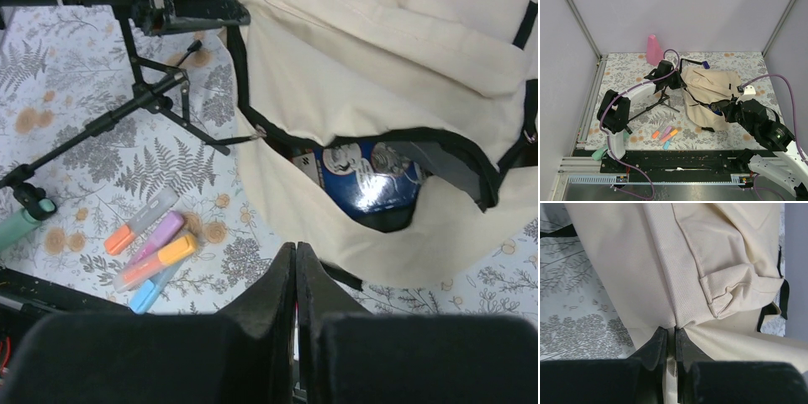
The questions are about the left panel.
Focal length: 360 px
Estimate how far from the lens the spot at pixel (288, 252) is. Use a full sentence. Answer: The camera sees the spot at pixel (288, 252) at a depth of 0.130 m.
is the spot at pixel (454, 159) nearer to camera compared to the blue book at pixel (368, 176) Answer: Yes.
does the spot at pixel (433, 191) exceed 0.2 m in distance from the camera Answer: Yes.
farther from camera: the spot at pixel (88, 34) or the spot at pixel (149, 265)? Use a full sentence. Answer: Of the spot at pixel (88, 34) and the spot at pixel (149, 265), the one sitting further away is the spot at pixel (88, 34).
